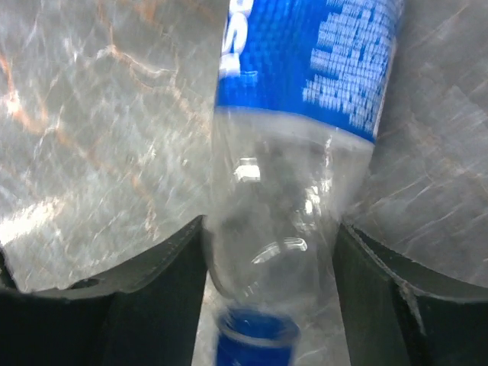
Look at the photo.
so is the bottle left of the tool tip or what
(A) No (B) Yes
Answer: A
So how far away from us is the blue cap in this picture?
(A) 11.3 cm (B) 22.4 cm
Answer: A
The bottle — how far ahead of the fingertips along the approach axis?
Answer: 0.9 cm
